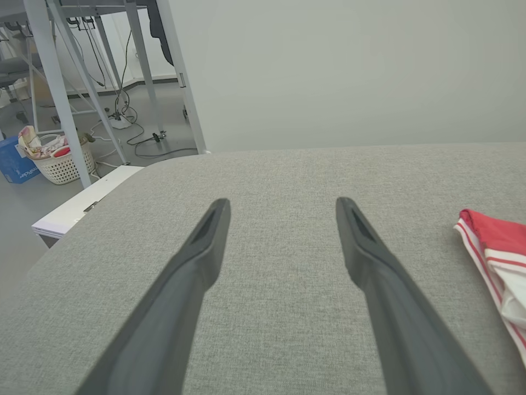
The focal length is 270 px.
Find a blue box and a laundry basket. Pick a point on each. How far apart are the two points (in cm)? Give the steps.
Blue box: pixel (17, 168), depth ≈ 129.5 cm
Laundry basket: pixel (56, 168), depth ≈ 122.0 cm
Gap across the image ≈ 27.4 cm
Depth gap = 129.5 − 122.0 = 7.5 cm
Distance = √(gap across the image² + depth gap²) = √(27.4² + 7.5²) = 28.4 cm
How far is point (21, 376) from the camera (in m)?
0.190
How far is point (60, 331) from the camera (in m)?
0.219
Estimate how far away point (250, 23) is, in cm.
56.8
